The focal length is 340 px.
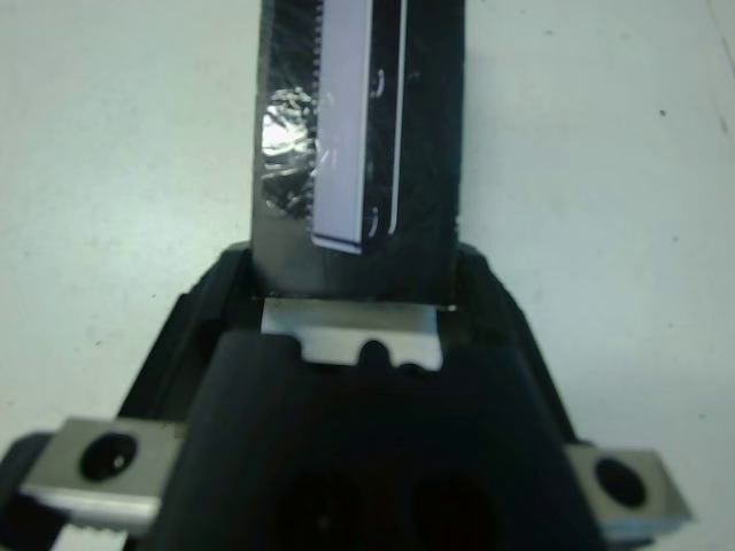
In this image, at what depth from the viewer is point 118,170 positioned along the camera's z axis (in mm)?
131

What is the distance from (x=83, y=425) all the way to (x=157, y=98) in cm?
13.4

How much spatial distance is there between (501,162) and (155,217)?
0.14m

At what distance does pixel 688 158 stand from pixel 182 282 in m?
0.22

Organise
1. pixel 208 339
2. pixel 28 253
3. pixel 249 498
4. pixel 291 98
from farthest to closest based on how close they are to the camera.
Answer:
pixel 28 253 > pixel 291 98 > pixel 208 339 > pixel 249 498

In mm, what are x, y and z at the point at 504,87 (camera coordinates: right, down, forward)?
(67, -83, 148)

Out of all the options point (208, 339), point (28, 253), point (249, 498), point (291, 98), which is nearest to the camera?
point (249, 498)

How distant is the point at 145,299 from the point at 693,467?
22.3 cm

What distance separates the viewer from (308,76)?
95 millimetres

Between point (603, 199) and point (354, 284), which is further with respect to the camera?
point (603, 199)

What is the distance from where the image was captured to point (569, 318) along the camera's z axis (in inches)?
5.32

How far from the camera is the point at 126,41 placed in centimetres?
14.0

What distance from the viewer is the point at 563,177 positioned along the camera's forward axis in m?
0.14

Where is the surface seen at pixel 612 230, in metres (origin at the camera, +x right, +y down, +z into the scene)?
(0.110, -0.020, 0.141)

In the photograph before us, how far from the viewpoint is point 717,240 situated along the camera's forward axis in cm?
14.2

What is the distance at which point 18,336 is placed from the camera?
11.7 cm

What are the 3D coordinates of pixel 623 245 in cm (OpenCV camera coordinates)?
(11.4, -1.4, 14.1)

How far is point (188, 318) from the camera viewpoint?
0.08 metres

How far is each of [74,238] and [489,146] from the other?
168 millimetres

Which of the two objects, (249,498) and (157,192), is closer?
(249,498)

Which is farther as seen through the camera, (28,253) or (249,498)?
(28,253)

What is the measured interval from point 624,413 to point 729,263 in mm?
84

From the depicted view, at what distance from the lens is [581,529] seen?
0.128 ft
